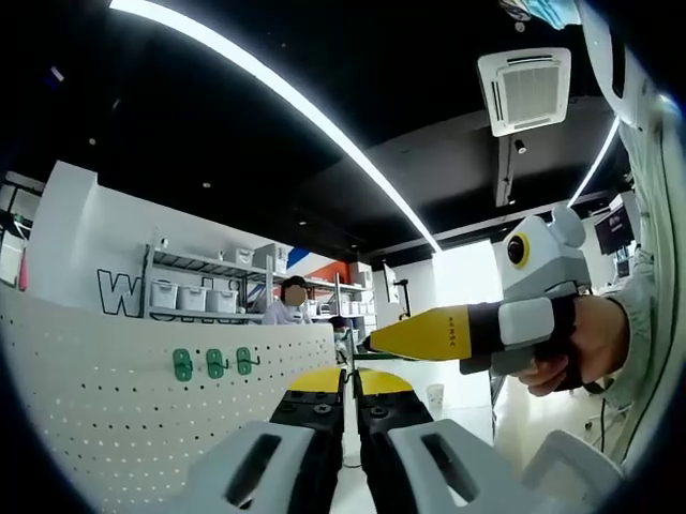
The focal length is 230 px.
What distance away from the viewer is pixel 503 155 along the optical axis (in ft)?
8.014

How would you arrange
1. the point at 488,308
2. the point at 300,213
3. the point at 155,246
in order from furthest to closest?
the point at 300,213
the point at 155,246
the point at 488,308

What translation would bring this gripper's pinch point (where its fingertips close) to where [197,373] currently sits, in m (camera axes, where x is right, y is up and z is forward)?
(-0.198, -0.100, 0.104)

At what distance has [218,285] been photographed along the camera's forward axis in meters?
2.741

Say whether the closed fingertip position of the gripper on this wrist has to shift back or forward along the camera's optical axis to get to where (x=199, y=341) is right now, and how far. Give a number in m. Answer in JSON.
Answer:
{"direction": "forward", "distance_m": 0.122}

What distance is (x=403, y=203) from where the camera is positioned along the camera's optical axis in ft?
9.517

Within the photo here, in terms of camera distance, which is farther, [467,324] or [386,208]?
[386,208]

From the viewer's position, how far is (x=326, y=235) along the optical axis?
13.994 feet

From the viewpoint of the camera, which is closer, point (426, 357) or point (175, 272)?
point (426, 357)

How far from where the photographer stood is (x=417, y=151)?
100.24 inches

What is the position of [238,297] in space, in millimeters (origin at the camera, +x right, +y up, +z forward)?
(-1580, -524, 2998)

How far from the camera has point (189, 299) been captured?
70.72 inches

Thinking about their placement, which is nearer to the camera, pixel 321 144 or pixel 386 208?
pixel 321 144

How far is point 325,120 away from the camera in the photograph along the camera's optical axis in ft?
4.889

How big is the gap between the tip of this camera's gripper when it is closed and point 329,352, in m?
0.390

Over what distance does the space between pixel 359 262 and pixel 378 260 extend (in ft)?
2.323

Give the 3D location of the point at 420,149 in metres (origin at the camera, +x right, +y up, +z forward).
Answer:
(0.924, 1.408, 2.504)

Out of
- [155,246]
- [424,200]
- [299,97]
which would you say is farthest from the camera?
[424,200]

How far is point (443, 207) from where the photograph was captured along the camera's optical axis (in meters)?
3.961

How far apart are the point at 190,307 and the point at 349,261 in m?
3.914

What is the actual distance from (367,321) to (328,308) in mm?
1257

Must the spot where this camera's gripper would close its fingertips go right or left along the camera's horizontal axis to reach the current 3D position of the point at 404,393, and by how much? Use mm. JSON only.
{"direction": "right", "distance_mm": 25}

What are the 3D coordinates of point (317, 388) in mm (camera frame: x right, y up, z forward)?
(-12, -54, 84)

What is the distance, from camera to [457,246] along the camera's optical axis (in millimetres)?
5377

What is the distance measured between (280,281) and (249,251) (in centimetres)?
73.0

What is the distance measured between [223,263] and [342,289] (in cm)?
254.5

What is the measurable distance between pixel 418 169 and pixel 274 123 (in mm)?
1998
